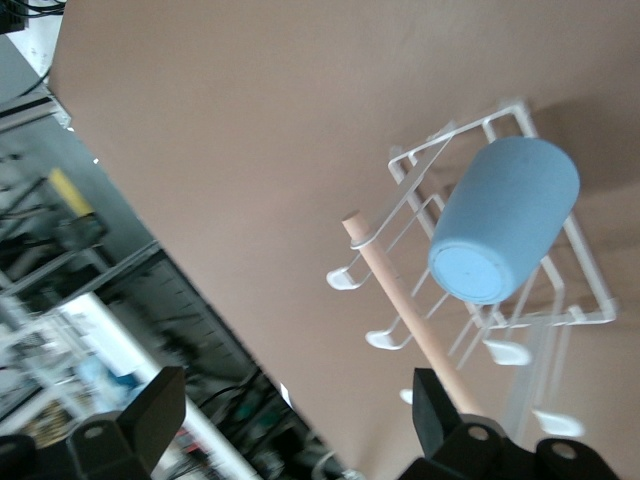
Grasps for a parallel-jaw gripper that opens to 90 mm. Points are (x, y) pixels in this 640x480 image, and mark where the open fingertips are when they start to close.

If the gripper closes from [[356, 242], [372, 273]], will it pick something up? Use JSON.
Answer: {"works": true}

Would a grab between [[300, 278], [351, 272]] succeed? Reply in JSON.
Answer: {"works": false, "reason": "finger_hits_object"}

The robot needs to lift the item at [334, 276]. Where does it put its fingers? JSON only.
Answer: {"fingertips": [[346, 240], [371, 278]]}

